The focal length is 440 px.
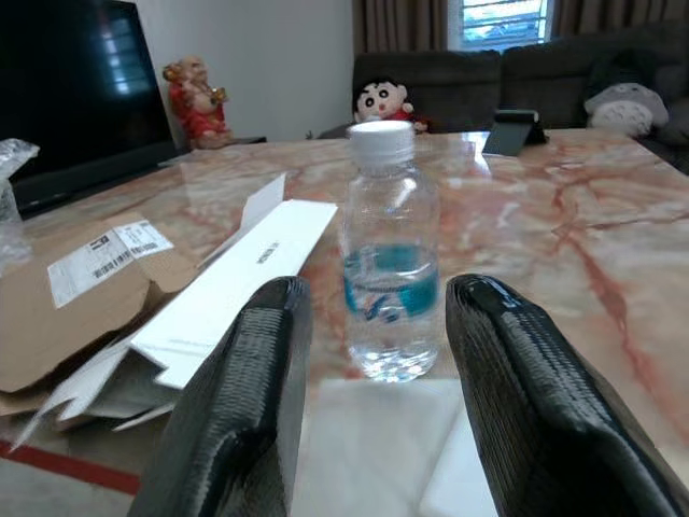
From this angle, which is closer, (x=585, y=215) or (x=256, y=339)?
(x=256, y=339)

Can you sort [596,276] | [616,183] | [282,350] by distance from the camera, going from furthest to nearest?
[616,183] → [596,276] → [282,350]

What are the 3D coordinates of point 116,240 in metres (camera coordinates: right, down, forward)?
(-0.205, -0.014, 0.390)

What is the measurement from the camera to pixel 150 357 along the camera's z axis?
0.685ft

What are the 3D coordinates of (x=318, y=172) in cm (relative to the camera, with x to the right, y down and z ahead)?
(-4.3, -13.8, 71.6)

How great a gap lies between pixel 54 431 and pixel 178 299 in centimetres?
9.1

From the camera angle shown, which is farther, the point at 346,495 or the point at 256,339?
the point at 346,495

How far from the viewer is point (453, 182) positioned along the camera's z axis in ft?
1.924

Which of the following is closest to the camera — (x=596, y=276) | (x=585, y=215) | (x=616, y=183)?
(x=596, y=276)

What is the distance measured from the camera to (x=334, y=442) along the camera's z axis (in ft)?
0.694

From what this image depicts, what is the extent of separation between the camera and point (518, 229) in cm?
42.1

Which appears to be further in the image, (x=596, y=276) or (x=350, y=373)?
(x=596, y=276)

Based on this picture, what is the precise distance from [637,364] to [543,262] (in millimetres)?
130

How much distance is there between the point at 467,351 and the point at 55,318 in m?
0.319

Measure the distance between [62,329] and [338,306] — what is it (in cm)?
18.8

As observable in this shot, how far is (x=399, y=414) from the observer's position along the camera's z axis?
22.4 cm

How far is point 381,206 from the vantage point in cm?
21.4

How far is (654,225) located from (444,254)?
0.203m

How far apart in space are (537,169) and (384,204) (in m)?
0.471

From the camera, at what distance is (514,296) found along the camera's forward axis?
7.9cm

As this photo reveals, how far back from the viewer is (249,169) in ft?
2.643

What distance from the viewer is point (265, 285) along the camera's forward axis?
0.283ft

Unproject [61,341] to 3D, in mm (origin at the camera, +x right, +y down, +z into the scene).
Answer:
(-179, 54, 275)
